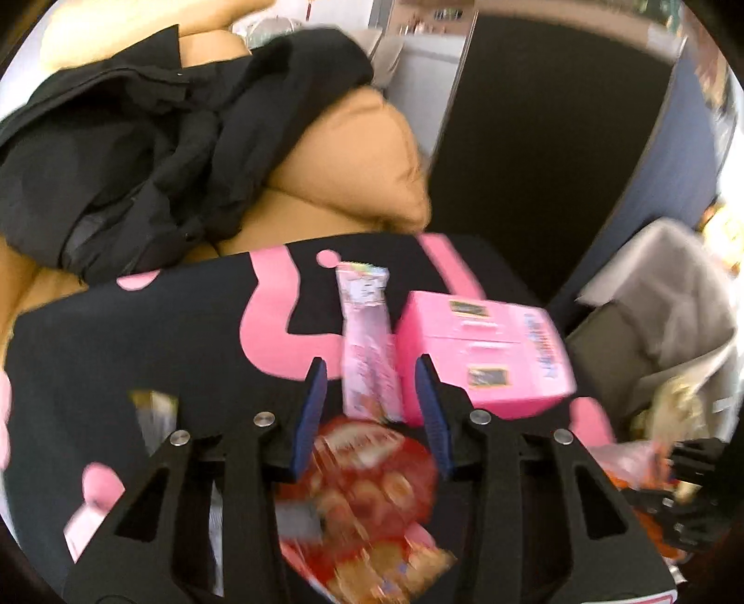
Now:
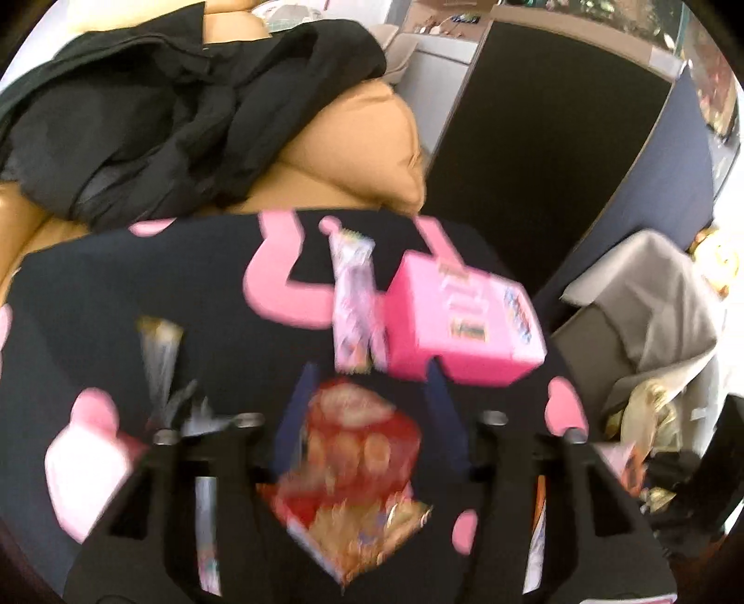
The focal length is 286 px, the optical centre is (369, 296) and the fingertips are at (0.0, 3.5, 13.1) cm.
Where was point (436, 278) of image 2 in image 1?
[450, 317]
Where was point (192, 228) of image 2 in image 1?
[179, 278]
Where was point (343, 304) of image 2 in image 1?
[353, 352]
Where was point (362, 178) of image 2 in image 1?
[359, 198]
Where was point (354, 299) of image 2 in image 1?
[365, 344]
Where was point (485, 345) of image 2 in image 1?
[510, 389]
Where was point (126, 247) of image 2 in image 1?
[113, 306]
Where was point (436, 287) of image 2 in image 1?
[452, 329]
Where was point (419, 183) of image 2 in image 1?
[422, 198]
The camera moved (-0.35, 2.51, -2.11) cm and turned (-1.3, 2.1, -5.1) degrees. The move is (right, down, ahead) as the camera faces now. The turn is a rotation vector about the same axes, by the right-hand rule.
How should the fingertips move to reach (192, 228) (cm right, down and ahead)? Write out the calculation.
Same point in image 1: (179, 278)
Lens distortion: large, but it has little effect on this depth
Without the rotation = (179, 278) rotated by (1.3, -2.1, 5.1) degrees = (166, 253)
Disparity in x = 166 - 192 = -26 px
Pixels from centre = 166 - 369 = -203 px
Depth = (focal length * move right - pixels from centre * move ahead) / disparity = (286 * (-0.35) - (-203) * (-2.11)) / (-26) = (-100.1 - 428.33) / (-26) = -528.43 / (-26) = 20.3 cm
Right of the camera: about -14.9 cm
Down from the camera: about -5.8 cm
From the fingertips = (right, down, depth) - fingertips = (-14.9, -5.8, 20.3) - (0.0, 3.5, 13.1) = (-14.9, -9.3, 7.2) cm
Between the fingers? no
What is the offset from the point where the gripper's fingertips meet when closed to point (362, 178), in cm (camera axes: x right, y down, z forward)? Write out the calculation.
Same point in image 1: (359, 198)
Lens distortion: too large to triangulate
Estimated depth: about 30.5 cm
Right of the camera: about -0.7 cm
Down from the camera: about -13.5 cm
From the fingertips = (right, down, depth) - fingertips = (-0.7, -13.5, 30.5) - (0.0, 3.5, 13.1) = (-0.7, -17.0, 17.4) cm
Between the fingers? no
